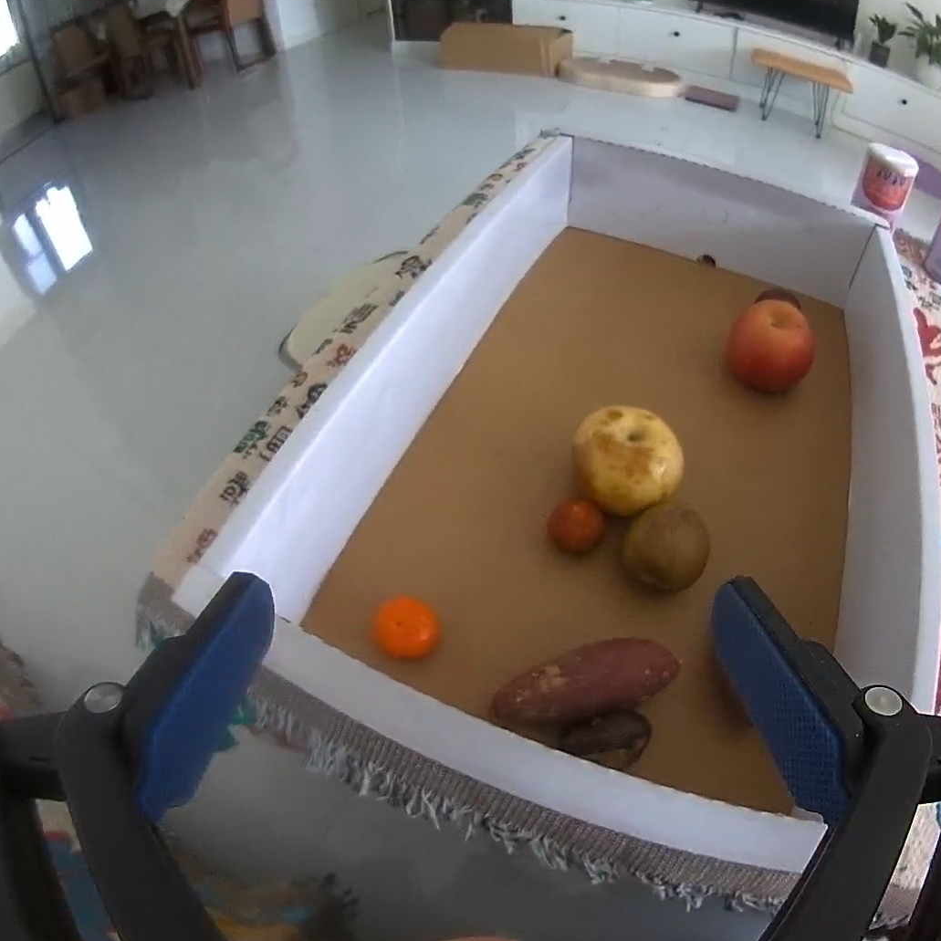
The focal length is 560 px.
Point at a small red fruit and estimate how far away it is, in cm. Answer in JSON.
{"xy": [576, 524], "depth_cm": 30.1}
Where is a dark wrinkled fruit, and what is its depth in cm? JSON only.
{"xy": [611, 737], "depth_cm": 22.2}
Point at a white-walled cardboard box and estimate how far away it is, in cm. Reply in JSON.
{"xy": [405, 330], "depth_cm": 30.1}
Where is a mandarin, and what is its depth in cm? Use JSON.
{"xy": [407, 627], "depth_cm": 26.6}
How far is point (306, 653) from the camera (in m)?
0.176
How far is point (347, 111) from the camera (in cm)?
225.8
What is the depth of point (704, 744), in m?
0.240
